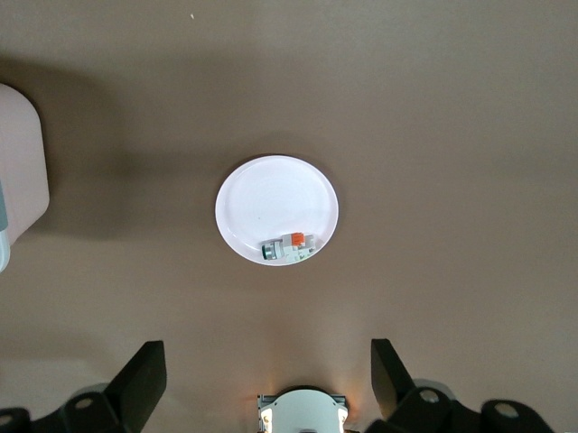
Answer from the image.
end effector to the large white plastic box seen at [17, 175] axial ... 27.5 centimeters
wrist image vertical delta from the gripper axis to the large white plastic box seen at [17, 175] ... 8.1 centimeters up
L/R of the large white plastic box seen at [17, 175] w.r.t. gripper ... left
